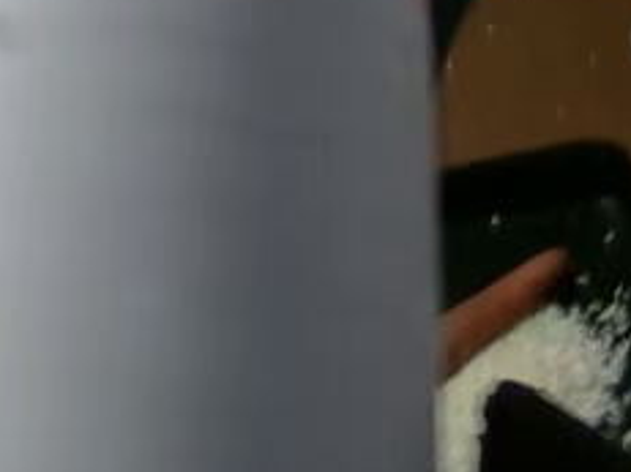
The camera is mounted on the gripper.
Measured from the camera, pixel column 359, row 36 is 0.08 meters away.
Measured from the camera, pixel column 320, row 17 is 0.07 meters away.
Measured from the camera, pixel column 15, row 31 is 0.06 meters away.
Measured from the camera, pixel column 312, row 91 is 0.07 meters away.
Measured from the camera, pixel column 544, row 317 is 0.55 meters away.
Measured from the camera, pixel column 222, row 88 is 0.07 meters away.
